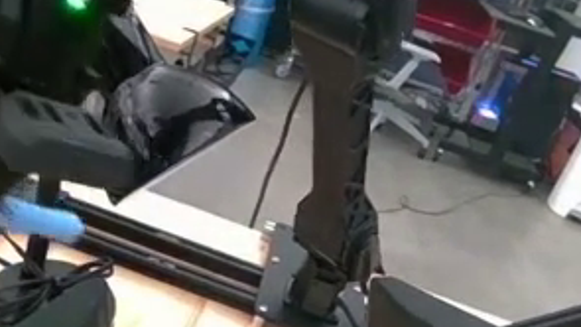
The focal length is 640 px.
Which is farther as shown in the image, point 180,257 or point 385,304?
point 180,257

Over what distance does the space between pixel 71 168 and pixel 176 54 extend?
5.606 ft

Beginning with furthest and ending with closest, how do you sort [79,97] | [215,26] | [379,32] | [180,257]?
1. [215,26]
2. [180,257]
3. [379,32]
4. [79,97]

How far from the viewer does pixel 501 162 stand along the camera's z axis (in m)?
4.359

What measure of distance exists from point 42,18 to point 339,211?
41.2 cm

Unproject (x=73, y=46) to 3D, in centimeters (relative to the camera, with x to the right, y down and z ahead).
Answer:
(-10.0, -5.4, 28.6)

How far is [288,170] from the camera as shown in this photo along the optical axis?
11.146ft

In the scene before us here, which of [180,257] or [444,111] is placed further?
[444,111]

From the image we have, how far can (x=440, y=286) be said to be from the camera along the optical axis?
2.809 metres

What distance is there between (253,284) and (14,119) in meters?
0.552

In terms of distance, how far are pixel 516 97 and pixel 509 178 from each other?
515 millimetres

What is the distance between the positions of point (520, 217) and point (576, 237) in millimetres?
331

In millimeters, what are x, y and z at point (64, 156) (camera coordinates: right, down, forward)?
(-90, -3, 243)

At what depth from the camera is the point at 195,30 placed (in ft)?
6.737

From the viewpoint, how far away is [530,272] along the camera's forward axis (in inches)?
127.65

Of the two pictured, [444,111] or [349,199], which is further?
[444,111]

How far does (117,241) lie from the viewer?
2.401 feet

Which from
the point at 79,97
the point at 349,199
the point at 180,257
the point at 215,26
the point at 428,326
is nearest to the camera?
the point at 428,326

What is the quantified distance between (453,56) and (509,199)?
1.139 m

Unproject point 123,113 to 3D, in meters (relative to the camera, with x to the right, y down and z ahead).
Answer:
(-0.124, -0.037, 0.459)

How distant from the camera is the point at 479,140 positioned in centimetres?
451.4

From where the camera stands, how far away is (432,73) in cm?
411.4

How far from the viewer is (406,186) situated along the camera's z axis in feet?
12.142
